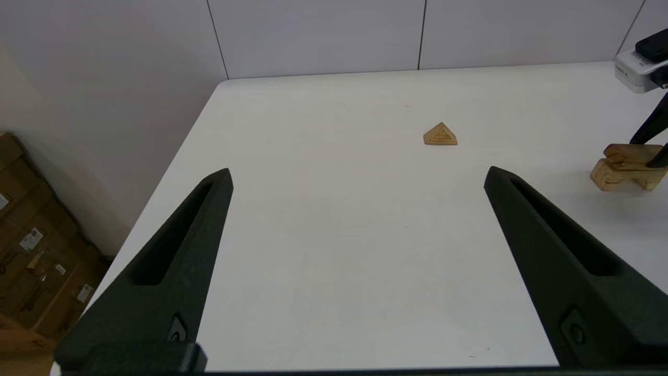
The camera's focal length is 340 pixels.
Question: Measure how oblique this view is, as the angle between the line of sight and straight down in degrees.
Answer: 49 deg

